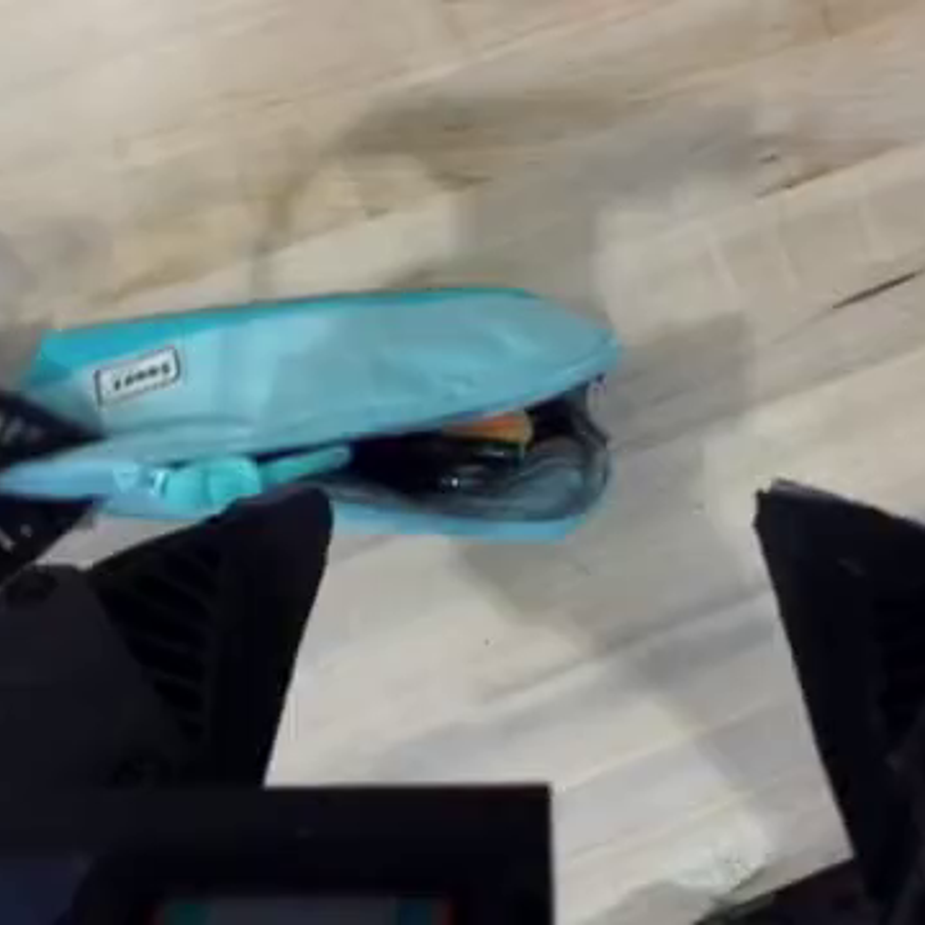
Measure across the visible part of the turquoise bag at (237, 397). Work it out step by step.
True size ~ 22.0 cm
Edges: (22, 385), (589, 419)
Size in the image = sqrt((589 - 22)**2 + (419 - 385)**2) = 568 px
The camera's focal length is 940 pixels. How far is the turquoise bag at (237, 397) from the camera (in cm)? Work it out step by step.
Distance = focal length * true size / size in the image = 940 * 22.0 / 568 = 36.4 cm
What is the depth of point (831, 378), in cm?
44.6
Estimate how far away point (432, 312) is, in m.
0.369
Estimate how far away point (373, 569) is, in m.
0.424
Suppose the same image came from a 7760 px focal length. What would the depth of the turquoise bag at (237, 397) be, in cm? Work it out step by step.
Distance = focal length * true size / size in the image = 7760 * 22.0 / 568 = 300.6 cm
